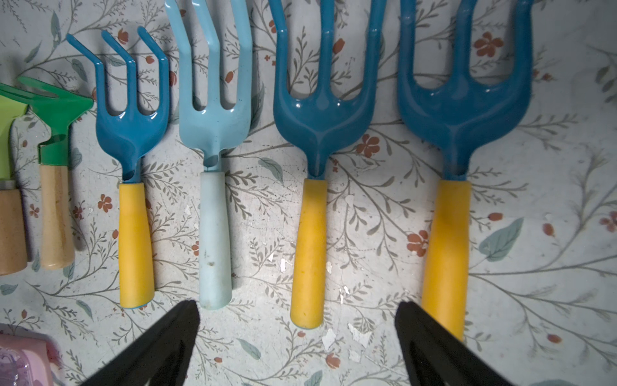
[INFO] depth to the blue forks at [322, 110]: 16 cm
[INFO] point [212, 48] depth (from camera): 17 cm
[INFO] which farther point [120, 253] vs point [44, 323]: Point [44, 323]
[INFO] point [432, 276] camera distance: 14 cm
[INFO] camera depth of point [538, 164]: 14 cm
[INFO] range to point [468, 38]: 14 cm
[INFO] viewer distance to point [278, 168]: 18 cm
